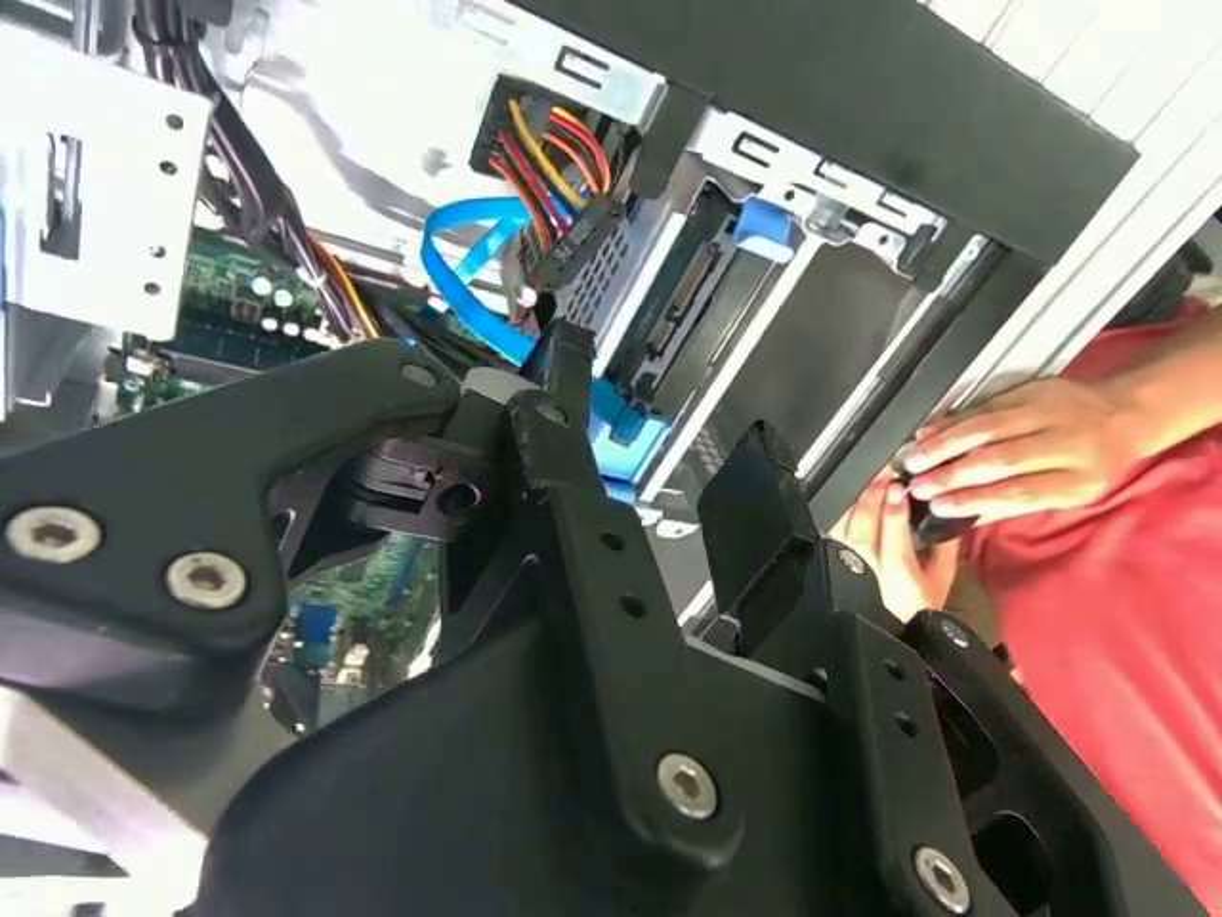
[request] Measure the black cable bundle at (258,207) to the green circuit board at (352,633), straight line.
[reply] 334 millimetres
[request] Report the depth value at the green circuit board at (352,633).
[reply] 485 millimetres
